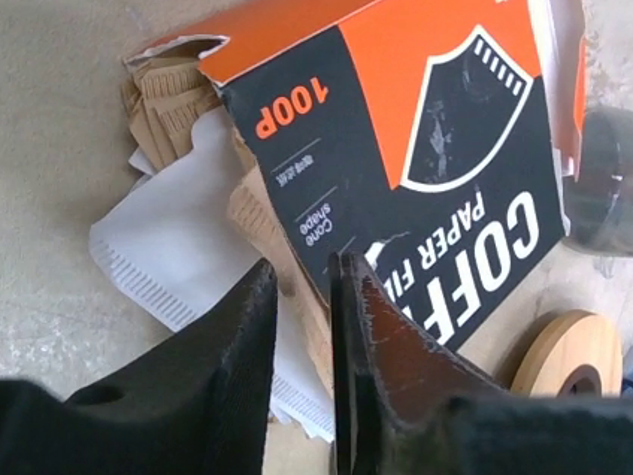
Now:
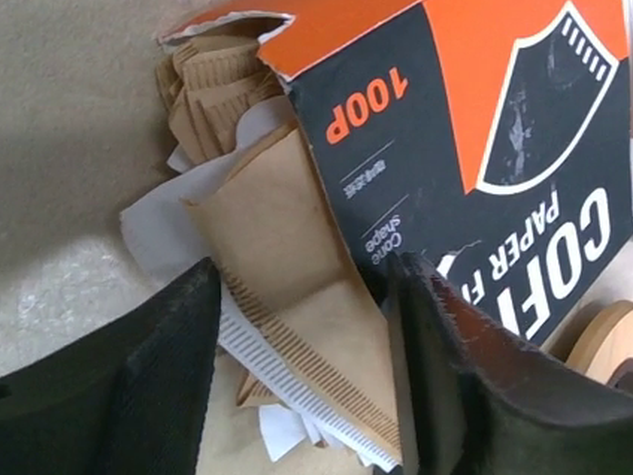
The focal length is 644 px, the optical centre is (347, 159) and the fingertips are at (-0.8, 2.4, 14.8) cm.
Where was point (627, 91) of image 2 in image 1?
[544, 106]
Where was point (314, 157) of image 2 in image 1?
[247, 150]
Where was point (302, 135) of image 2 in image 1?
[235, 131]
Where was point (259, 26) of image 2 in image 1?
[202, 47]
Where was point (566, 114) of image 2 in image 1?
[485, 123]
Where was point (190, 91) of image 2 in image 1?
[146, 100]
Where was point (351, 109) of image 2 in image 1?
[277, 111]
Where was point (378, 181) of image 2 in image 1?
[307, 173]
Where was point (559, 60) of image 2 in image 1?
[473, 76]
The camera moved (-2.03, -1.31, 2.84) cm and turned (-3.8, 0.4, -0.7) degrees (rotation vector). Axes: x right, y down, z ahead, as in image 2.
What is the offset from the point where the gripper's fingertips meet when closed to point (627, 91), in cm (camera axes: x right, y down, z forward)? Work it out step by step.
In image 1: (544, 106)
Lens distortion: small
With the camera's turn undone = (544, 106) rotated by (3.8, -0.4, 0.7) degrees = (541, 65)
Shift in x = 541 - 627 = -86 px
Pixels from centre = 541 - 347 = 194 px
Depth = (focal length × move right - pixels from centre × move ahead) / shift = (644 × (-2.03) - 194 × 2.84) / (-86) = (-1307.32 - 550.96) / (-86) = -1858.28 / (-86) = 21.6 cm
Right of the camera = (x - centre x) × depth / focal length = (627 - 347) × 21.6 / 644 = 9.4 cm
Down from the camera = (y - centre y) × depth / focal length = (91 - 159) × 21.6 / 644 = -2.3 cm
From the fingertips = (right, down, depth) - fingertips = (9.4, -2.3, 21.6) - (-0.8, 2.4, 14.8) = (10.2, -4.7, 6.8) cm
Between the fingers? no
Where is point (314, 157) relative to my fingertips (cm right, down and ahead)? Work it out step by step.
In image 1: (247, 150)
Lens distortion: small
With the camera's turn undone = (247, 150) rotated by (3.8, -0.4, 0.7) degrees = (242, 106)
Shift in x = 242 - 314 = -72 px
Pixels from centre = 242 - 347 = -105 px
Depth = (focal length × move right - pixels from centre × move ahead) / shift = (644 × (-2.03) - (-105) × 2.84) / (-72) = (-1307.32 - (-298.2)) / (-72) = -1009.12 / (-72) = 14.0 cm
Right of the camera = (x - centre x) × depth / focal length = (314 - 347) × 14.0 / 644 = -0.7 cm
Down from the camera = (y - centre y) × depth / focal length = (157 - 159) × 14.0 / 644 = 0.0 cm
From the fingertips = (right, down, depth) - fingertips = (-0.7, 0.0, 14.0) - (-0.8, 2.4, 14.8) = (0.1, -2.4, -0.8) cm
Between the fingers? no
